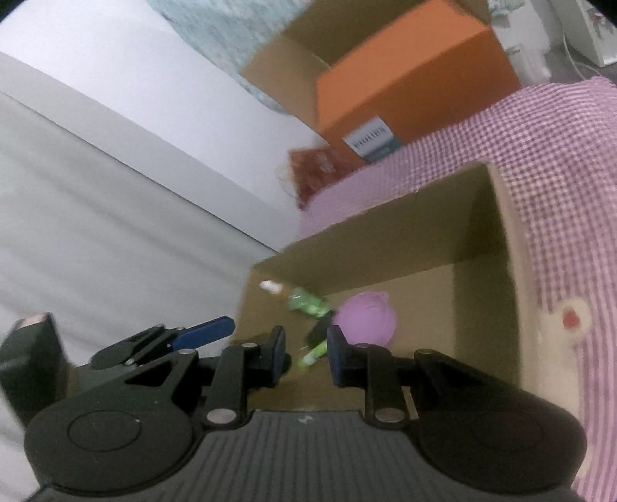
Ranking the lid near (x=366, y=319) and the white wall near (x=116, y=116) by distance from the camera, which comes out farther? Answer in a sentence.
The white wall, it's more distant.

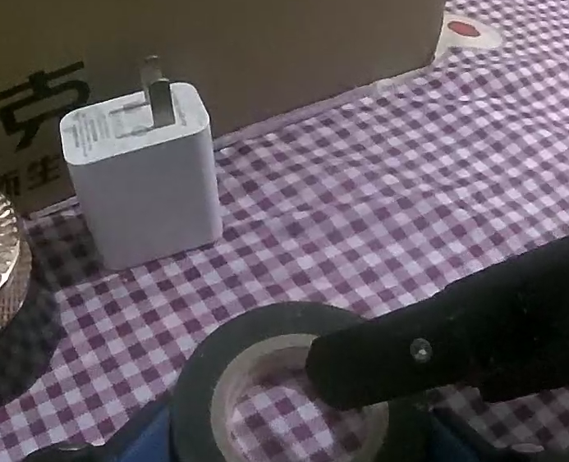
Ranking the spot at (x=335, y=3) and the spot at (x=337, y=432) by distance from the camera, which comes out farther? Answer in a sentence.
The spot at (x=335, y=3), it's more distant.

